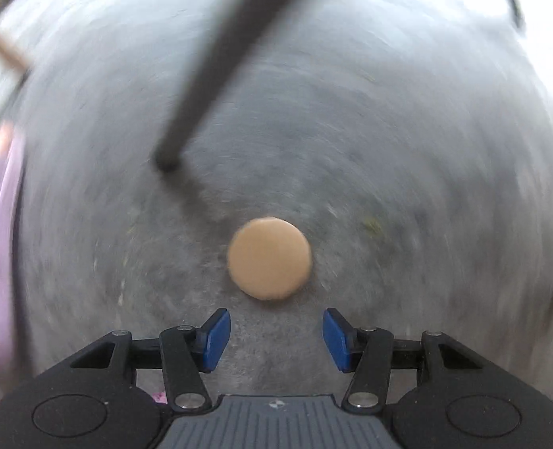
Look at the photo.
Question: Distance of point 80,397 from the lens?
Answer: 1.8 inches

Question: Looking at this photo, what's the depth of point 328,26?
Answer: 10.0 inches

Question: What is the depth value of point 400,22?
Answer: 10.1 inches

